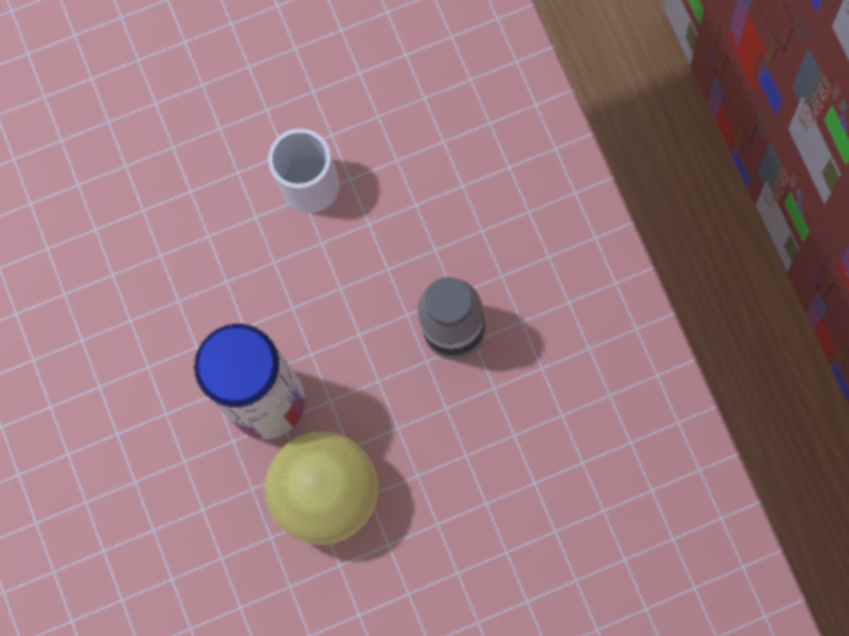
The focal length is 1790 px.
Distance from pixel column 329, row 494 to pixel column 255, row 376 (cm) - 9.8 centimeters
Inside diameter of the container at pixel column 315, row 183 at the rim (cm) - 3.6 centimeters
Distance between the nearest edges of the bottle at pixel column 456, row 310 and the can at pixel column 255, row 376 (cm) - 9.0 centimeters
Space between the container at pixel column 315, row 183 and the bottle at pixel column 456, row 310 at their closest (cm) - 10.4 centimeters
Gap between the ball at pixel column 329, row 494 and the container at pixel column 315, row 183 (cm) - 16.3 centimeters
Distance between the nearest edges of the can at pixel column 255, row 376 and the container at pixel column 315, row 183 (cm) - 11.0 centimeters
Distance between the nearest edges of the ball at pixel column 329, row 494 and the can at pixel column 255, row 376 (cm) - 1.4 centimeters
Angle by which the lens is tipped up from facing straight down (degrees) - 13 deg
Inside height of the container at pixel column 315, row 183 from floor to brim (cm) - 5.4 centimeters
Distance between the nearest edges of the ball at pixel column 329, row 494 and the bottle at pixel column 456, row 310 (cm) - 8.4 centimeters
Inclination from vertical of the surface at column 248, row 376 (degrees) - 90 deg
